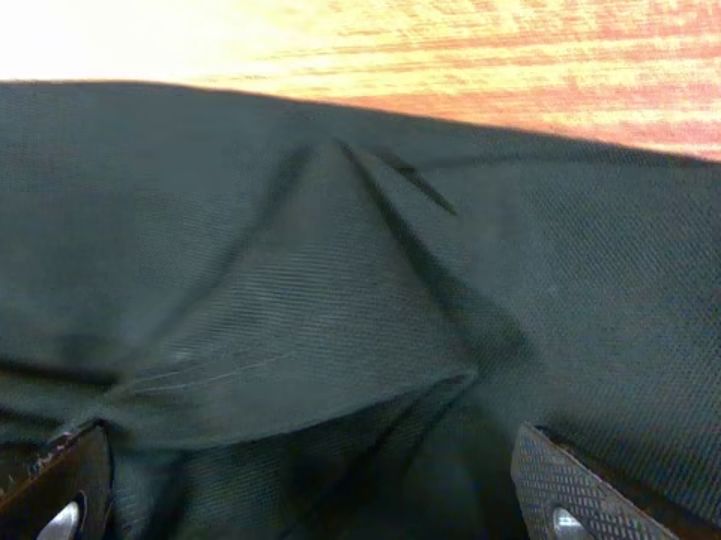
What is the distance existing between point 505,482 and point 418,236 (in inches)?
2.51

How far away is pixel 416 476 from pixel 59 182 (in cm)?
12.6

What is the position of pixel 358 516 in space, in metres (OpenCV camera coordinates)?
(-0.001, 0.063, 0.124)

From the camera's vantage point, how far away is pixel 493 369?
0.123 m

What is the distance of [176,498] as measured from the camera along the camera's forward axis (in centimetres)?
12.0

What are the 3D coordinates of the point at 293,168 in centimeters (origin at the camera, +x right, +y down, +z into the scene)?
(-1.8, -2.7, 12.8)

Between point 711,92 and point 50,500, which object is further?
point 711,92

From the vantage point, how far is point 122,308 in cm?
12.8

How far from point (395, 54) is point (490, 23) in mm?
26

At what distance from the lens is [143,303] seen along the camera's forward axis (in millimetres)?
128

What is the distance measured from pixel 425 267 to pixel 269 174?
0.048 metres

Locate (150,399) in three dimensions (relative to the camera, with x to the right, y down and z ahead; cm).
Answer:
(-5.3, 3.3, 12.0)

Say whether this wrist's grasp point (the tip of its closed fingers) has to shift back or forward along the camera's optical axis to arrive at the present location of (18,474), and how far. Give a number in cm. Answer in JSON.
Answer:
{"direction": "back", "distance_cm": 2.9}

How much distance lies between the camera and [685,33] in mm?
127

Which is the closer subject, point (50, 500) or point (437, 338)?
point (50, 500)

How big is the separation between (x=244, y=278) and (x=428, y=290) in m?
0.047

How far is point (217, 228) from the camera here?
0.421 ft

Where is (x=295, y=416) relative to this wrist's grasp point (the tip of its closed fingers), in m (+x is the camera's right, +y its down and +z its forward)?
(-0.008, 0.001, 0.022)

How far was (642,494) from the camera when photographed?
6.9 centimetres

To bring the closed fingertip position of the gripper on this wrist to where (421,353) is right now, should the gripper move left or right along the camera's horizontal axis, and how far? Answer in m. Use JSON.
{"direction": "right", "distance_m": 0.022}

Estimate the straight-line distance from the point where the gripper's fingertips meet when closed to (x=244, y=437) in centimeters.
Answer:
3.2

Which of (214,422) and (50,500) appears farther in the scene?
(214,422)

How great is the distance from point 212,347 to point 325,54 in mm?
83

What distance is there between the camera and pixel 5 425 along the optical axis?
0.411 feet

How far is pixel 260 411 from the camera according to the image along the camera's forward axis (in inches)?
4.64
